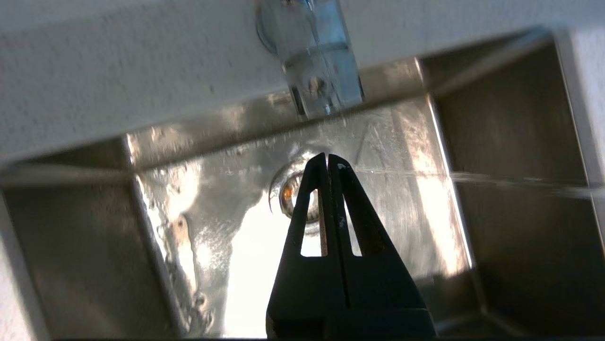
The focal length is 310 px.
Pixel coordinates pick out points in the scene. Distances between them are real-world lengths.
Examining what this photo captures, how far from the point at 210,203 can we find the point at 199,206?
0.057 ft

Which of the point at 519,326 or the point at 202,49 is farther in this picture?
the point at 519,326

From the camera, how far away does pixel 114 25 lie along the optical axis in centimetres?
23.5

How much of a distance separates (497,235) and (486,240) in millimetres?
27

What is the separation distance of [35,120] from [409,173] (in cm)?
44.9

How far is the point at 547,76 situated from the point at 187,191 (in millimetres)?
458

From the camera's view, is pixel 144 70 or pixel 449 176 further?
pixel 449 176

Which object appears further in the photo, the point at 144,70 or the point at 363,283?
the point at 144,70

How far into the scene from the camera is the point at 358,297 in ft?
0.240

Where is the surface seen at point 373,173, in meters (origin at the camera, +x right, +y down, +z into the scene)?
(0.111, -0.004, 0.483)

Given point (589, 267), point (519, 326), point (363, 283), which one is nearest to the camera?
point (363, 283)

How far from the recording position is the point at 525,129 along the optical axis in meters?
0.335

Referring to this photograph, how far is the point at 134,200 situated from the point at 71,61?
0.850 ft

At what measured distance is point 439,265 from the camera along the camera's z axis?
1.609ft

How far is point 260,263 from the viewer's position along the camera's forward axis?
1.553ft

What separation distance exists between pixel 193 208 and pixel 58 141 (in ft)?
0.808

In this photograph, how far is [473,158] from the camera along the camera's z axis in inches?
16.63

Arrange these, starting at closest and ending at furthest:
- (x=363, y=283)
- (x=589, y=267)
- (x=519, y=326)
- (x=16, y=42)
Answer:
(x=363, y=283) < (x=16, y=42) < (x=589, y=267) < (x=519, y=326)

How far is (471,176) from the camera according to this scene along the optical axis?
43.6 cm

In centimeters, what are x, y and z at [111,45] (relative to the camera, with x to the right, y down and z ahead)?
(-14.7, -10.1, 23.6)

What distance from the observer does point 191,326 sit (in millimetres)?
471

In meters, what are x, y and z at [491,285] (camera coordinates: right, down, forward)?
(0.285, 0.164, 0.459)

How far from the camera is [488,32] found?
0.841 feet
